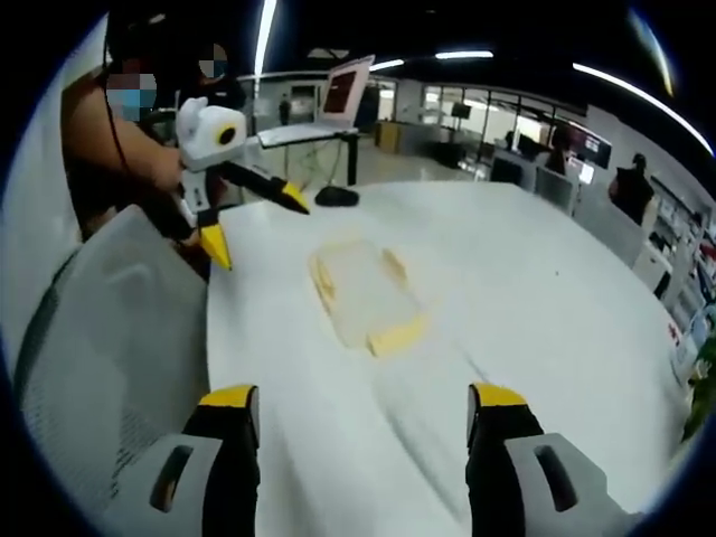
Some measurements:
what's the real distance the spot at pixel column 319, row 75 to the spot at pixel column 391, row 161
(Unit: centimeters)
280.3 centimeters

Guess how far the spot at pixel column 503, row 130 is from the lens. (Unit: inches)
144.3 inches

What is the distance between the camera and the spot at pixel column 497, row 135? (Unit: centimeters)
378.4 centimeters

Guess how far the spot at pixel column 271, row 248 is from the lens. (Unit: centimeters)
37.3 centimeters

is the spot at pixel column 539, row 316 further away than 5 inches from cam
yes

